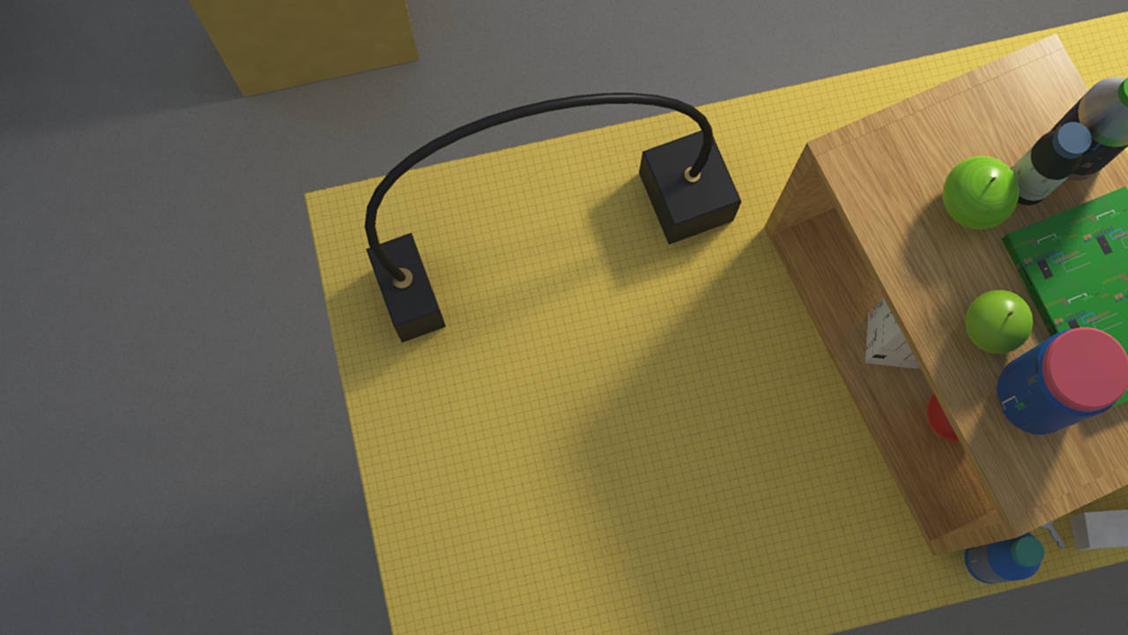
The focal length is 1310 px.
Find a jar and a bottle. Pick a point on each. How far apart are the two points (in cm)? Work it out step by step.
Jar: pixel (1063, 381), depth ≈ 111.3 cm
Bottle: pixel (1050, 161), depth ≈ 119.6 cm
Gap in the image plane ≈ 19.7 cm
Depth gap = 119.6 − 111.3 = 8.3 cm
Total distance = √(gap in the image plane² + depth gap²) = √(19.7² + 8.3²) = 21.4 cm
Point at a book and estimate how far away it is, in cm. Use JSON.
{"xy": [1079, 266], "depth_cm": 125.5}
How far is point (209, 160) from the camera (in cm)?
232.8
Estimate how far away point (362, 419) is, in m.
1.51
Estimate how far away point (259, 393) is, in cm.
222.9
